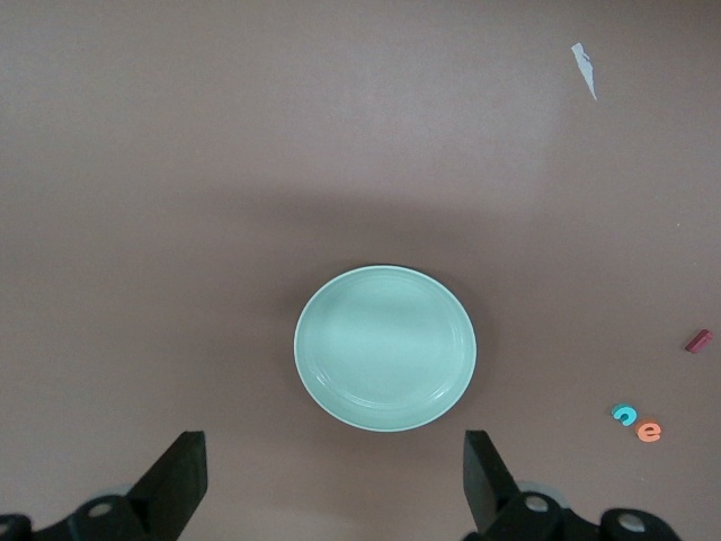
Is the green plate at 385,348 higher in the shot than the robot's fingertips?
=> yes
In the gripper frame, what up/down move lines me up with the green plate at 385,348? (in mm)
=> down 49
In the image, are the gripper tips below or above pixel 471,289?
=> below
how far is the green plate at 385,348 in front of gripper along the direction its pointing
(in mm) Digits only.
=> 325
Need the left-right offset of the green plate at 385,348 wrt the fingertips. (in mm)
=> right 34
